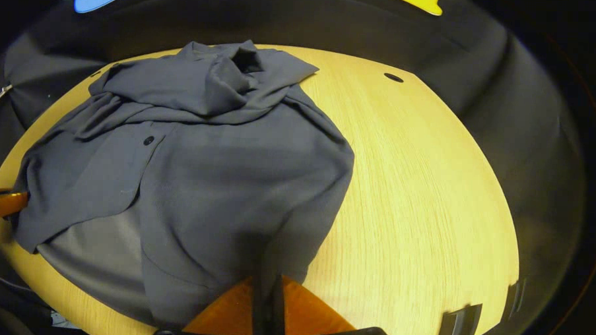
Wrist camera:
> Depth estimate for the point at (x=146, y=295), please.
Approximately 10.0 cm.
> Which one is more in the foreground, the point at (x=333, y=240) or the point at (x=384, y=134)?
The point at (x=333, y=240), it seems.
> Is the camera more than 10 cm away from the point at (x=128, y=123)?
Yes
